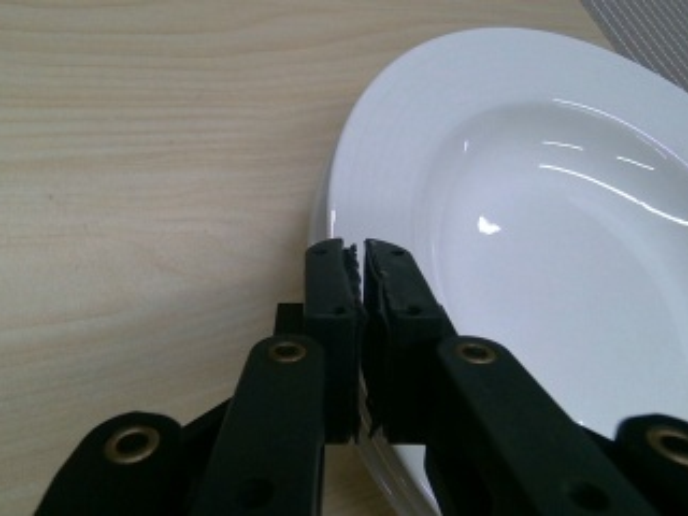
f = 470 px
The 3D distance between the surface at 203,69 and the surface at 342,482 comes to 170 mm.
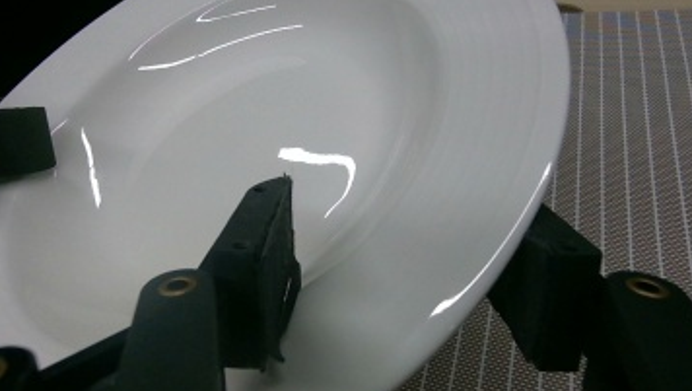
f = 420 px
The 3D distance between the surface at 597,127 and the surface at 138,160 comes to 272 mm.
